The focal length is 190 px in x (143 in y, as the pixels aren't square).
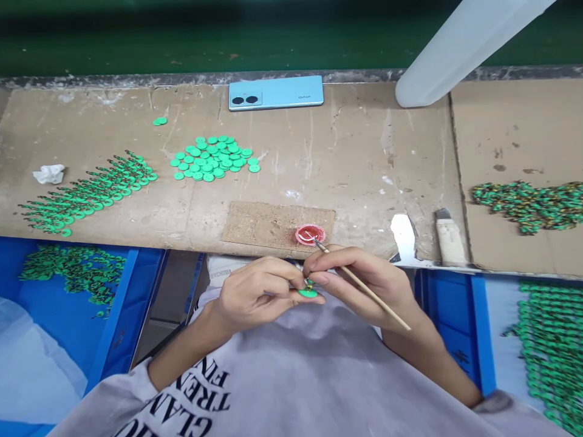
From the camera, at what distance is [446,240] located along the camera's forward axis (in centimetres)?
31.5

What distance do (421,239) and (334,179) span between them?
168 mm

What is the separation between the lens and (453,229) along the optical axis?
1.055ft

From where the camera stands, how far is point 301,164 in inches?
12.75

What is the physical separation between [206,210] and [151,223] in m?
0.10

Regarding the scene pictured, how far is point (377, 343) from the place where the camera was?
0.28m

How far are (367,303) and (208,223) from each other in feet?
0.77

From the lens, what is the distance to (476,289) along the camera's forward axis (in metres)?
0.44

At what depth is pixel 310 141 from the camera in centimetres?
33.4

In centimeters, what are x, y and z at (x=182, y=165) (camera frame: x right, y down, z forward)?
(-18.4, -11.9, 29.4)

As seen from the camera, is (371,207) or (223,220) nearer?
(223,220)

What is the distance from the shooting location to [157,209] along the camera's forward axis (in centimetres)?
28.1

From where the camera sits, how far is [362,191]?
0.33 m

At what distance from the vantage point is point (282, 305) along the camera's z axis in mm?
187

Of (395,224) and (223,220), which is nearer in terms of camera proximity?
(223,220)

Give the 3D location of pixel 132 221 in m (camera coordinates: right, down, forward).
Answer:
(-0.263, 0.006, 0.272)

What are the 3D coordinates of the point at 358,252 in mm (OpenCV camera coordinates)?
(54, 38, 180)

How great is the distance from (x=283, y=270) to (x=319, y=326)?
22.9 centimetres

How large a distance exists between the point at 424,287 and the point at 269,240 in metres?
0.47

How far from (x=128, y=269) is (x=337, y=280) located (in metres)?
0.42
